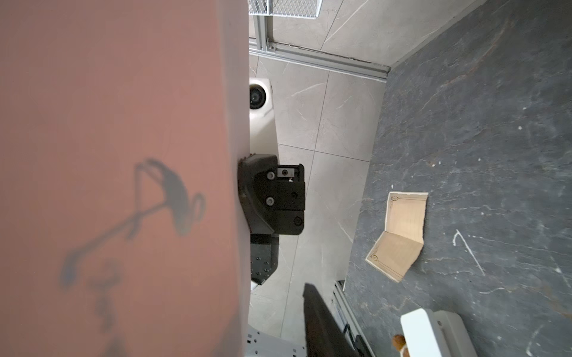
Depth reading at the surface at (362, 319)? (Unit: inches) Answer: 21.7
closer one? the surface at (477, 133) / the surface at (264, 62) Answer: surface at (477, 133)
how far is it the surface at (477, 133) to the surface at (497, 215)
(Unit: inches) Answer: 4.9
Now find how far the surface at (223, 320) is from the surface at (317, 69). (Unit: inches) Answer: 29.8
distance the surface at (264, 62) and the surface at (474, 234)
(Unit: inches) Answer: 27.0
Between the surface at (223, 320) and the surface at (474, 234), how much farther out is the latter? (Unit: inches) Answer: 8.7
Is the surface at (317, 69) out past 10 inches from the camera? (yes/no) Answer: Yes
Compute the depth of the surface at (497, 215) in camera coordinates. (Unit: inches) Answer: 10.9
